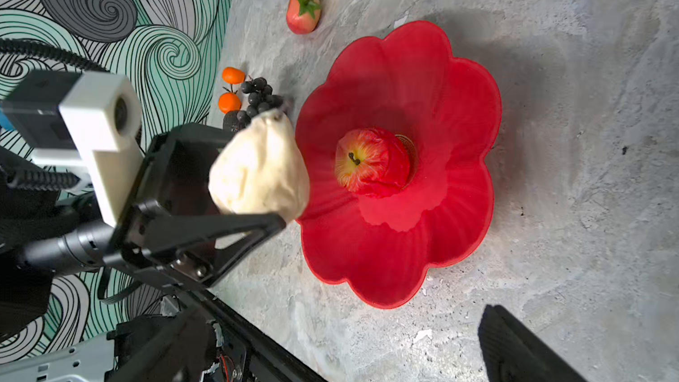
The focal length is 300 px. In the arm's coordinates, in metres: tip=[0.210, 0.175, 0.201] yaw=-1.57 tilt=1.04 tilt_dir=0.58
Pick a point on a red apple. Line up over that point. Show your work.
Red apple: pixel (372, 162)
Spot straight below the gripper: (516, 291)
Offset right in the picture ≈ -0.086 m
Offset up in the picture ≈ 0.100 m
Picture right, in the arm's axes = (cos(yaw), sin(yaw)) = (cos(-1.57), sin(-1.57)) = (0.001, -1.000)
Picture up, in the arm's axes = (-sin(yaw), cos(yaw)) = (1.000, 0.001)
Move = offset right × picture right + offset up × picture up = -0.086 × (0.001, -1.000) + 0.100 × (1.000, 0.001) = (0.100, 0.086) m
Target = tip + move = (0.210, 0.175) + (0.100, 0.086) = (0.310, 0.261) m
Length of the move = √(0.100² + 0.086²) = 0.132 m
Lined up before the move (within 0.02 m)? 0.132 ≥ 0.02, so no
